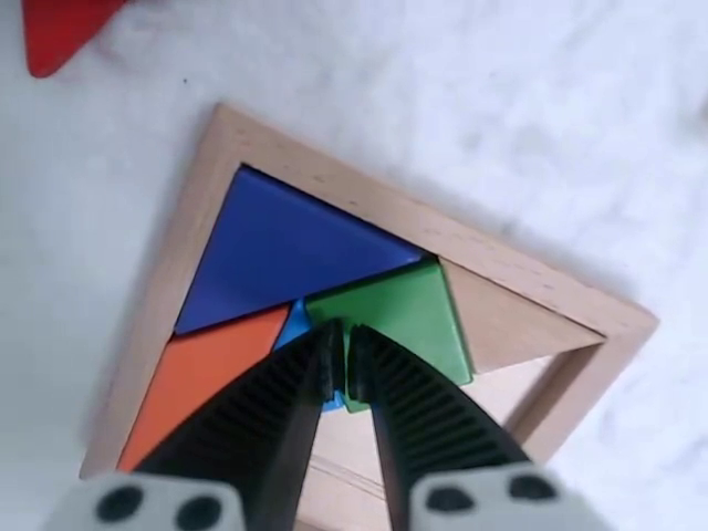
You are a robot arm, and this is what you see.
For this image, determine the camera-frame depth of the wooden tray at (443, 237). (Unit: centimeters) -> Approx. 12.5 cm.
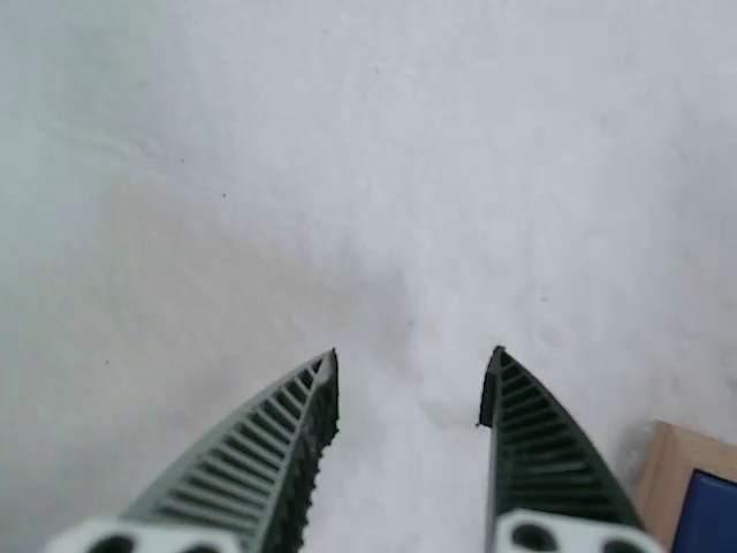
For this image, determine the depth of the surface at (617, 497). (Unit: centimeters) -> Approx. 8.1 cm.
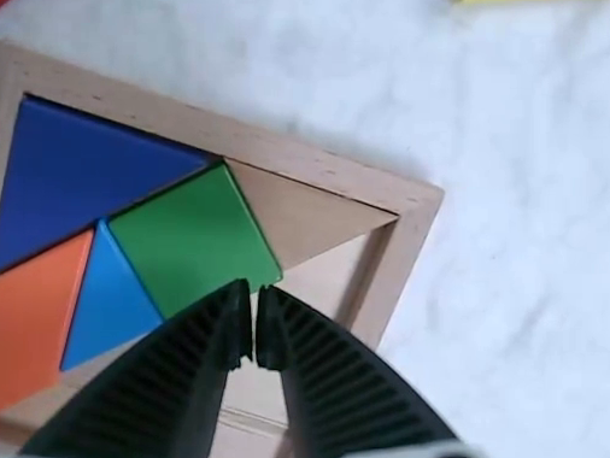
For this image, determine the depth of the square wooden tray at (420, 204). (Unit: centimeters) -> Approx. 15.4 cm.
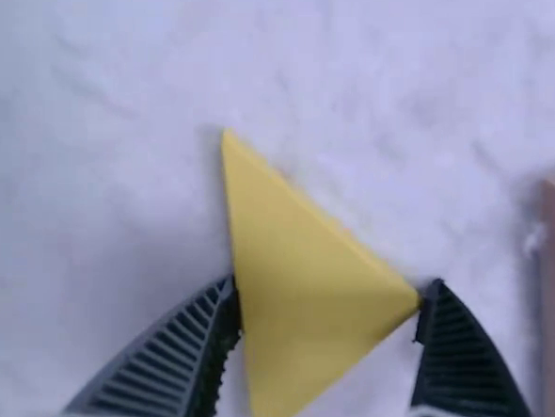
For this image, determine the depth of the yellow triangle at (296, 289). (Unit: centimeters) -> Approx. 11.6 cm.
